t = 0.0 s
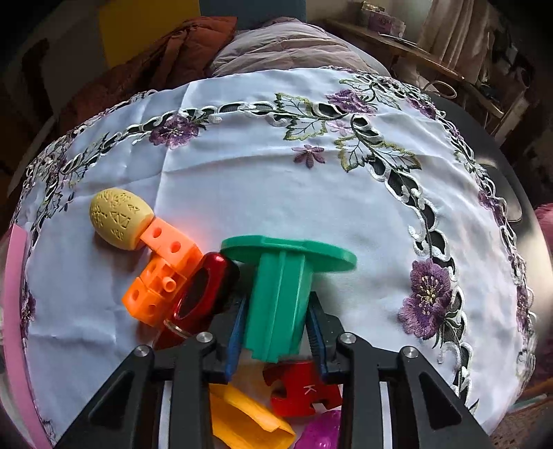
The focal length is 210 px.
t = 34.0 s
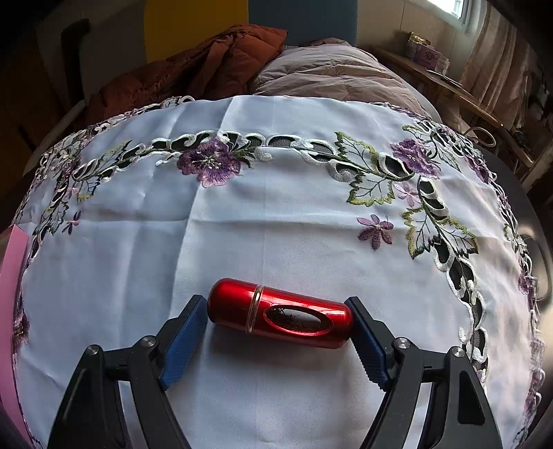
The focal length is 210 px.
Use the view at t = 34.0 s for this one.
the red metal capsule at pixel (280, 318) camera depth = 3.8 in
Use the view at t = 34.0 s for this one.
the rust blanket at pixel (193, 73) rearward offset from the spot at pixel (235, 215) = 7.8 in
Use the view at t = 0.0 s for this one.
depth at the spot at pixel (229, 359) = 2.7 in
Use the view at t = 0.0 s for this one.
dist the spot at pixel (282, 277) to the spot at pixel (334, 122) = 7.2 in
